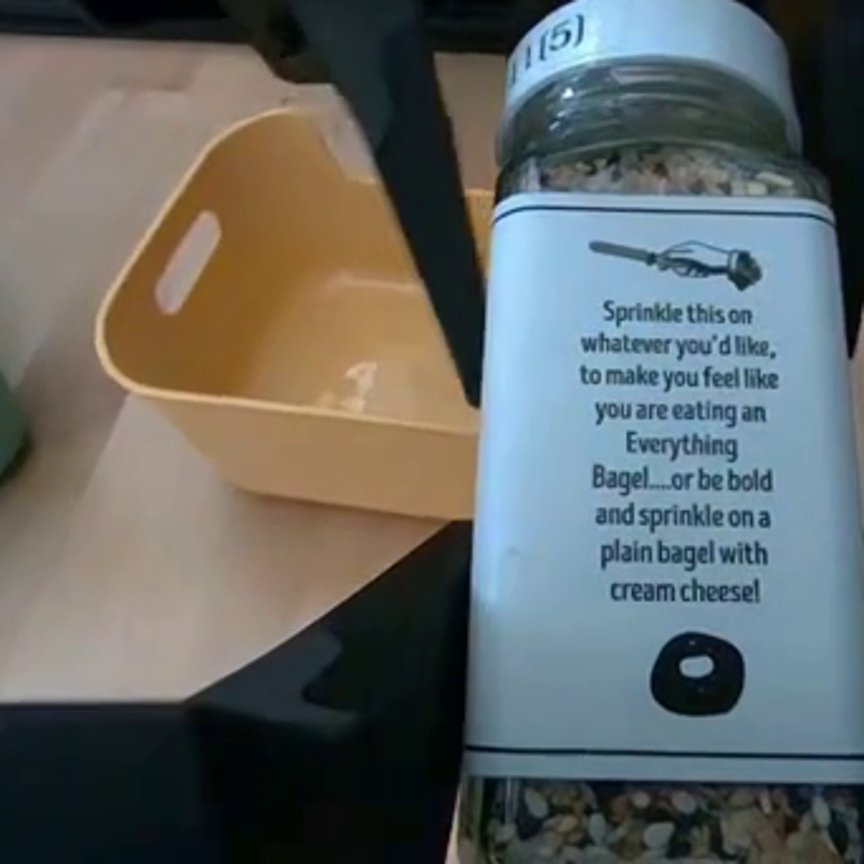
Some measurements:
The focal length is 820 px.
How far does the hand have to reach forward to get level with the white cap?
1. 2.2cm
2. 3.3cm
1
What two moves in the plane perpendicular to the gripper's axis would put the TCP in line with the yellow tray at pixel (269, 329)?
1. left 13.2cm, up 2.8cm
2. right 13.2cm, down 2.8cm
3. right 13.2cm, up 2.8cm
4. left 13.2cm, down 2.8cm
4
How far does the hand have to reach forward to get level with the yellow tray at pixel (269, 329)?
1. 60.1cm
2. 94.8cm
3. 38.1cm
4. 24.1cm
4
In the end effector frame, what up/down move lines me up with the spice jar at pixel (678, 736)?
Down 0.2cm
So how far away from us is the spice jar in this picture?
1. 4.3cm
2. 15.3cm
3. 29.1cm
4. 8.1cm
4
